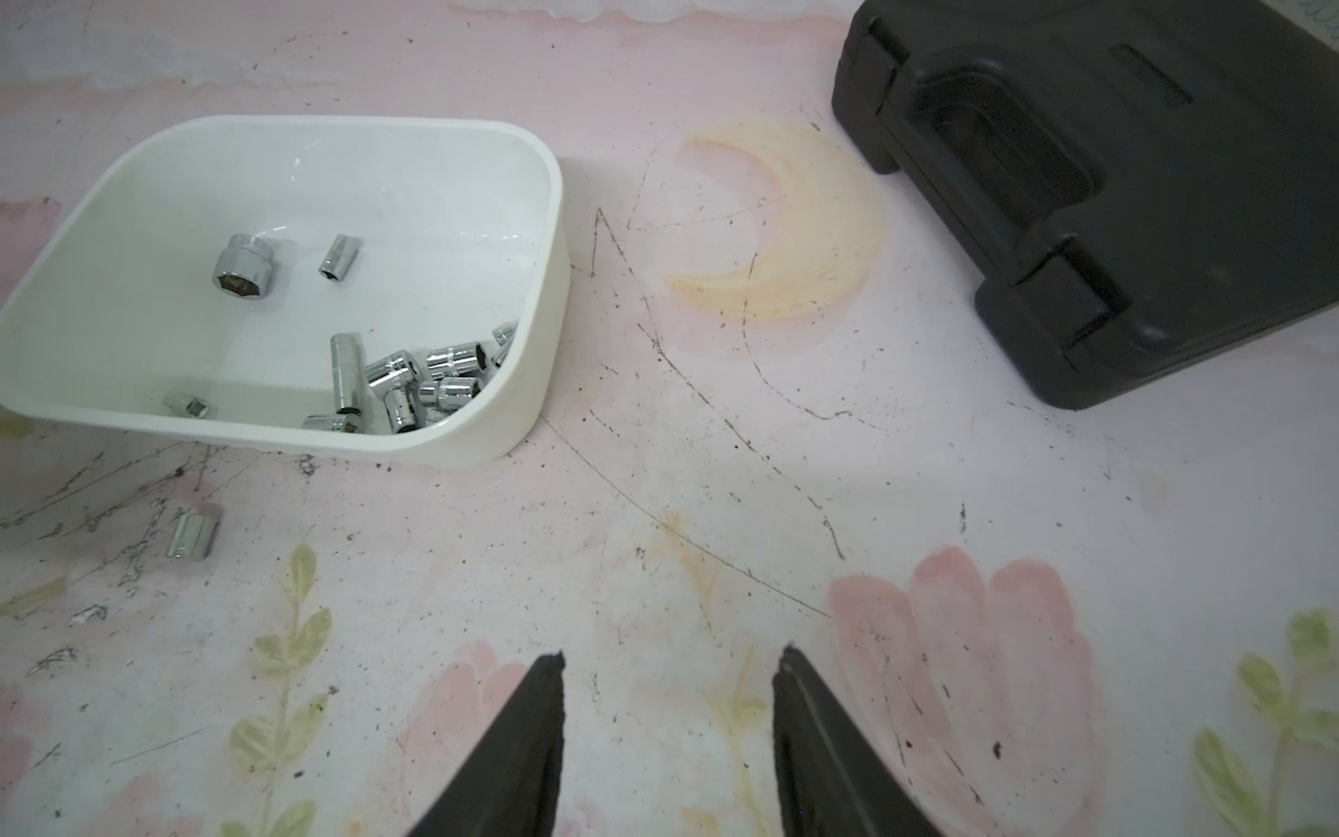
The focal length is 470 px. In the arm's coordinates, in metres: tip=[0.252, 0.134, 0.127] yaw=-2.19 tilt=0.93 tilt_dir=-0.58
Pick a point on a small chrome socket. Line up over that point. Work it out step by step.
Small chrome socket: pixel (244, 268)
Where the gripper would land: (679, 671)
Gap right in the image: about -0.252 m
Gap up in the image: about 0.194 m
Image right, in the arm's axes = (cos(yaw), sin(yaw)) = (cos(-2.19), sin(-2.19)) = (-0.580, -0.814)
Image up, in the arm's axes = (-sin(yaw), cos(yaw)) = (0.814, -0.580)
Move = gap right * image right + gap up * image up = -0.252 * (-0.580, -0.814) + 0.194 * (0.814, -0.580) = (0.304, 0.093) m
Target = tip + move = (0.252, 0.134) + (0.304, 0.093) = (0.556, 0.227) m
Length of the move = sqrt(0.304^2 + 0.093^2) = 0.318 m
Lined up before the move (within 0.02 m)? 0.318 >= 0.02, so no
